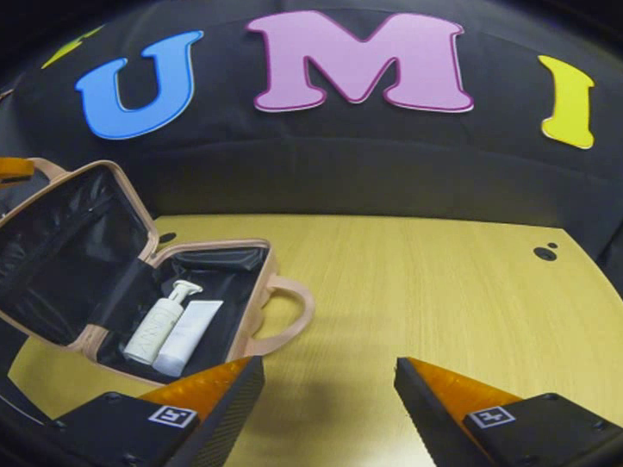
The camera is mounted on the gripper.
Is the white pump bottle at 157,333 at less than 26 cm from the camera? No.
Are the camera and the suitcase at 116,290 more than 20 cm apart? Yes.
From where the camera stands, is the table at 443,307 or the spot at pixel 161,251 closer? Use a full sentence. Checking the table at 443,307 against the spot at pixel 161,251, the one with less depth is the table at 443,307.
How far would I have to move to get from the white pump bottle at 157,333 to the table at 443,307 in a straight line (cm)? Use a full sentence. The white pump bottle at 157,333 and the table at 443,307 are 43.0 cm apart.
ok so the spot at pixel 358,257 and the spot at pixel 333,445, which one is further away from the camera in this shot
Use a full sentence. Between the spot at pixel 358,257 and the spot at pixel 333,445, the more distant from the lens is the spot at pixel 358,257.
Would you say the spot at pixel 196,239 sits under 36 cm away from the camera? No.
